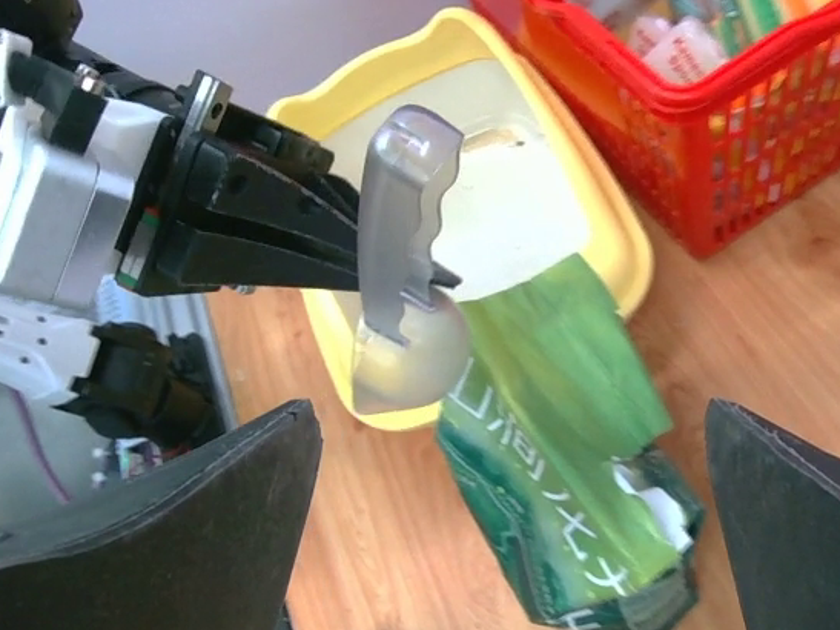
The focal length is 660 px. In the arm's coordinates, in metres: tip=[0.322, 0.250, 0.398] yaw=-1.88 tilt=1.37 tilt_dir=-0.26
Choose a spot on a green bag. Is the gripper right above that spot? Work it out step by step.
Green bag: at (584, 506)
Spot straight below the gripper: (615, 562)
Gap right in the picture ≈ -0.014 m
Gap up in the picture ≈ 0.026 m
Picture right, in the arm's axes = (cos(yaw), sin(yaw)) = (cos(-1.88), sin(-1.88)) = (-0.304, -0.953)
Picture up, in the arm's axes = (-sin(yaw), cos(yaw)) = (0.953, -0.304)
Move = gap right × picture right + gap up × picture up = -0.014 × (-0.304, -0.953) + 0.026 × (0.953, -0.304) = (0.029, 0.005) m
Goal = tip + move = (0.322, 0.250) + (0.029, 0.005) = (0.351, 0.255) m
Distance to move = √(0.029² + 0.005²) = 0.029 m
Lined up (within 0.02 m)? 0.029 ≥ 0.02, so no
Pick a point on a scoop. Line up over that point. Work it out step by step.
Scoop: at (412, 332)
Spot straight below the gripper: (615, 562)
Gap right in the picture ≈ -0.066 m
Gap up in the picture ≈ 0.075 m
Picture right, in the arm's axes = (cos(yaw), sin(yaw)) = (cos(-1.88), sin(-1.88)) = (-0.304, -0.953)
Picture up, in the arm's axes = (-sin(yaw), cos(yaw)) = (0.953, -0.304)
Move = gap right × picture right + gap up × picture up = -0.066 × (-0.304, -0.953) + 0.075 × (0.953, -0.304) = (0.092, 0.040) m
Goal = tip + move = (0.322, 0.250) + (0.092, 0.040) = (0.414, 0.290) m
Distance to move = √(0.092² + 0.040²) = 0.100 m
Lined up to begin with (within 0.02 m)? 0.100 ≥ 0.02, so no
